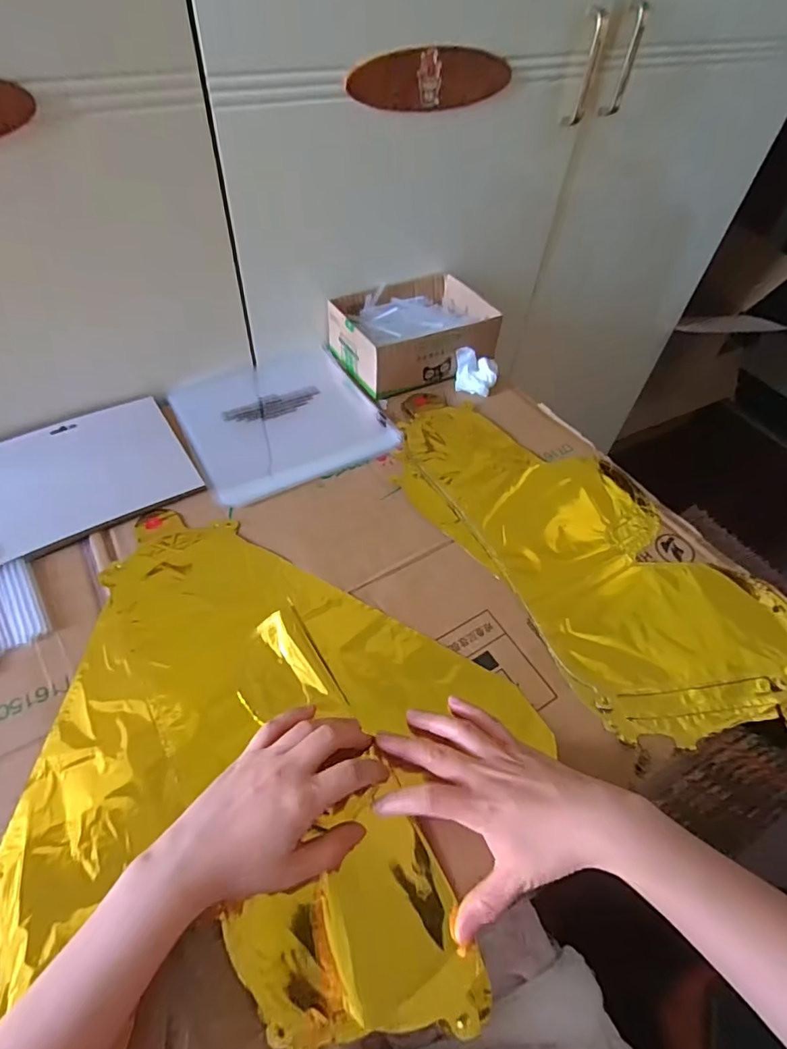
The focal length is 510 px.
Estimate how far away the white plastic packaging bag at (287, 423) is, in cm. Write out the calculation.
Edge pixels: (197, 464), (371, 401)
Physical size ≈ 21.6 cm
Size in pixels = sqrt((371 - 197)^2 + (464 - 401)^2) = 185 px
Distance from the camera = focal length * physical size / size in pixels = 510 * 21.6 / 185 = 59.5 cm
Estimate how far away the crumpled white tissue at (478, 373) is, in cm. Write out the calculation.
Edge pixels: (472, 349), (472, 397)
Physical size ≈ 5.9 cm
Size in pixels = 397 - 349 = 48 px
Distance from the camera = focal length * physical size / size in pixels = 510 * 5.9 / 48 = 62.7 cm
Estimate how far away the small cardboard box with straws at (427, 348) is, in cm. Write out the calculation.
Edge pixels: (332, 356), (498, 311)
Physical size ≈ 21.9 cm
Size in pixels = sqrt((498 - 332)^2 + (356 - 311)^2) = 172 px
Distance from the camera = focal length * physical size / size in pixels = 510 * 21.9 / 172 = 64.9 cm
